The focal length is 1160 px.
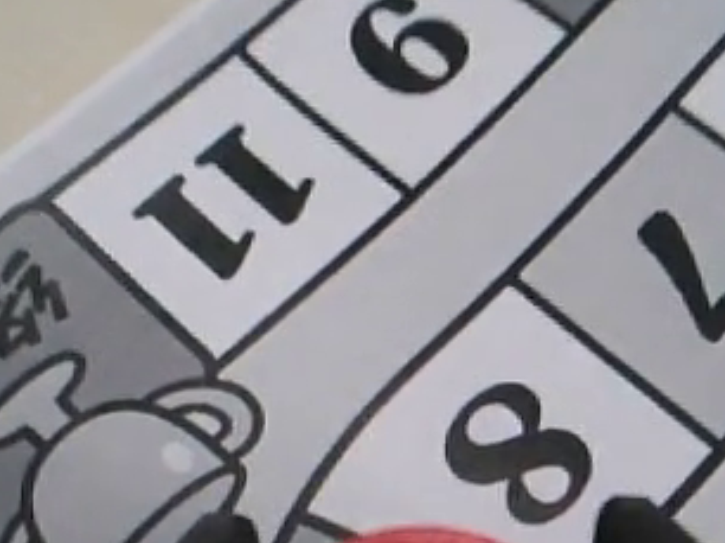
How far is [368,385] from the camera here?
19.0cm

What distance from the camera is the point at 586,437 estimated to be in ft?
0.603

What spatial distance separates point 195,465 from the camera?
0.185 m

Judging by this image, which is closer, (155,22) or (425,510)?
(425,510)

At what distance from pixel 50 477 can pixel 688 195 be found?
11.7 cm

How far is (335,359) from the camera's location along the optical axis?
0.192 metres

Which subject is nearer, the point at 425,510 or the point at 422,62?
the point at 425,510

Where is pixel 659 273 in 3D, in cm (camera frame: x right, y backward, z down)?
(5.0, -19.6, 0.0)

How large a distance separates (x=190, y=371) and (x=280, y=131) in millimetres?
48

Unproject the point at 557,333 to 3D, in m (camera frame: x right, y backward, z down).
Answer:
(0.032, -0.192, 0.010)

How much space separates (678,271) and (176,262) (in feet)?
0.280

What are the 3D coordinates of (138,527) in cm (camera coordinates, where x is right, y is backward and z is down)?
(-3.5, -18.2, 4.0)

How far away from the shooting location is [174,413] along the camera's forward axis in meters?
0.189

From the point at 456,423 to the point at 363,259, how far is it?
3.3 cm

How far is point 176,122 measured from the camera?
21.4 cm

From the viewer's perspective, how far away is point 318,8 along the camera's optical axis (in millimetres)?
223

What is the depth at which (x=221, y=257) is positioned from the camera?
20.1cm

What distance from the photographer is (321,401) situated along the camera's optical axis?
0.620 ft

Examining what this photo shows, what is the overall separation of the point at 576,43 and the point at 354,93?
4.2cm

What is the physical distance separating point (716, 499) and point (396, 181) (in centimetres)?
7.6

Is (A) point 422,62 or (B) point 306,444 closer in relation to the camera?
(B) point 306,444
